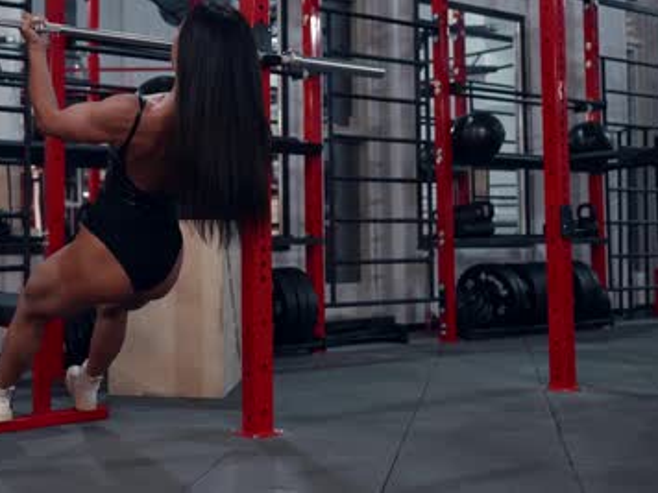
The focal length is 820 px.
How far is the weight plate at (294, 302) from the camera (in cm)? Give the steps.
Opposite edges: (293, 267), (297, 345)
True size ~ 41.1 cm
Size in pixels = sqrt((297 - 293)**2 + (345 - 267)**2) = 78 px
Depth = focal length * true size / size in pixels = 820 * 41.1 / 78 = 432.1 cm
